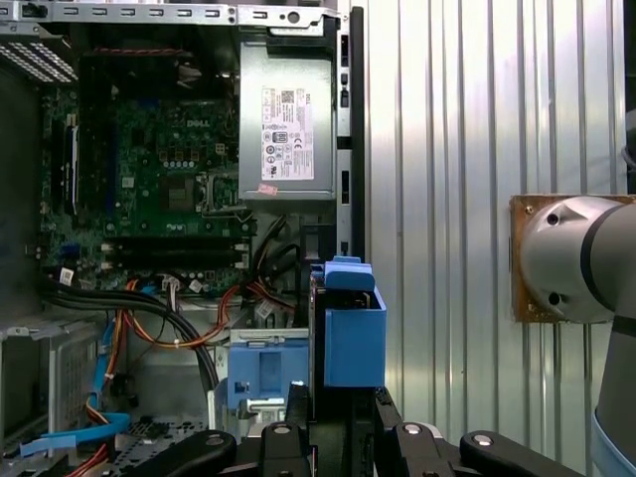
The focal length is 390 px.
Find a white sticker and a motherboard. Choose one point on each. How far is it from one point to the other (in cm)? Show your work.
White sticker: at (288, 123), depth ~ 32.4 cm
Motherboard: at (149, 206), depth ~ 45.5 cm
Difference in the image plane ~ 18.1 cm
Depth difference = 45.5 - 32.4 = 13.1 cm
Distance = sqrt(difference in the image plane**2 + depth difference**2) = sqrt(18.1**2 + 13.1**2) = 22.3 cm
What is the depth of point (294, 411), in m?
0.128
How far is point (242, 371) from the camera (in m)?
0.304
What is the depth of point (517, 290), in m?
0.480
